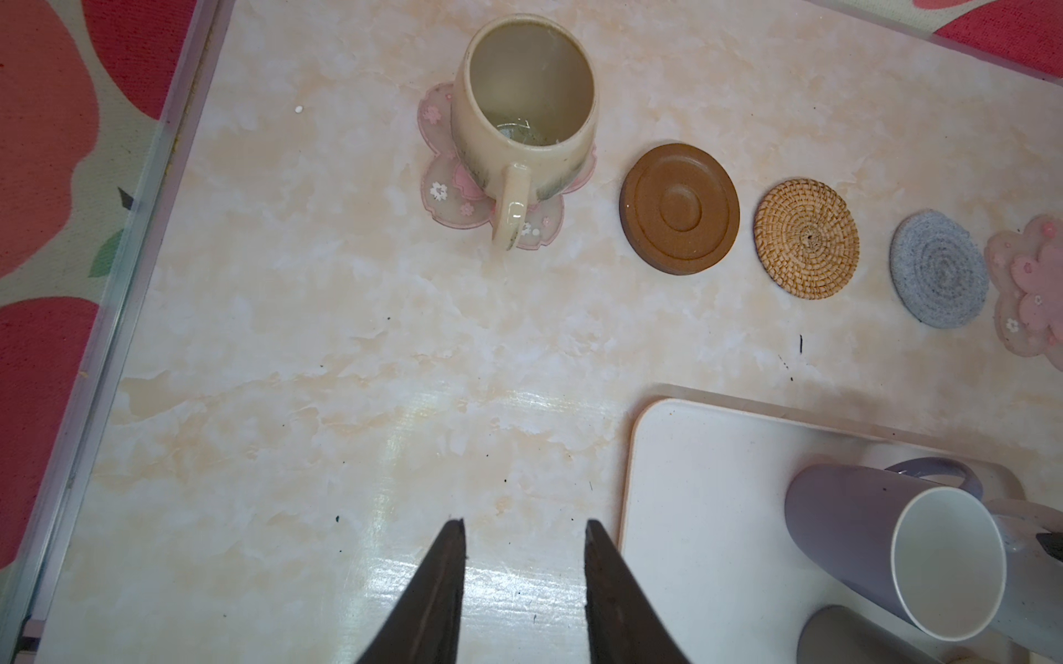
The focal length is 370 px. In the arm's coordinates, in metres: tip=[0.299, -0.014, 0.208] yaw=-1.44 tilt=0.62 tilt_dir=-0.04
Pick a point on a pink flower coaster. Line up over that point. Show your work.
Pink flower coaster: pixel (443, 190)
Spot straight below the gripper: (487, 433)
Offset right in the picture ≈ -0.037 m
Offset up in the picture ≈ 0.183 m
Picture right, in the arm's axes = (cos(yaw), sin(yaw)) = (cos(-1.44), sin(-1.44)) = (0.130, -0.991)
Picture up, in the arm's axes = (-sin(yaw), cos(yaw)) = (0.991, 0.130)
Move = offset right · picture right + offset up · picture up = -0.037 · (0.130, -0.991) + 0.183 · (0.991, 0.130) = (0.177, 0.060) m
New position = tip + move = (0.299, -0.014) + (0.177, 0.060) = (0.476, 0.046) m
Distance to move = √(0.177² + 0.060²) = 0.187 m
Lined up before moving (within 0.02 m)? 0.187 ≥ 0.02, so no
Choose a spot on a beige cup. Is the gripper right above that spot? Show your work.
Beige cup: pixel (526, 109)
Spot straight below the gripper: (487, 433)
Offset right in the picture ≈ 0.027 m
Offset up in the picture ≈ 0.235 m
Picture right, in the arm's axes = (cos(yaw), sin(yaw)) = (cos(-1.44), sin(-1.44)) = (0.130, -0.991)
Picture up, in the arm's axes = (-sin(yaw), cos(yaw)) = (0.991, 0.130)
Move = offset right · picture right + offset up · picture up = 0.027 · (0.130, -0.991) + 0.235 · (0.991, 0.130) = (0.236, 0.004) m
New position = tip + move = (0.299, -0.014) + (0.236, 0.004) = (0.535, -0.010) m
Distance to move = √(0.236² + 0.004²) = 0.236 m
Lined up (within 0.02 m)? 0.236 ≥ 0.02, so no
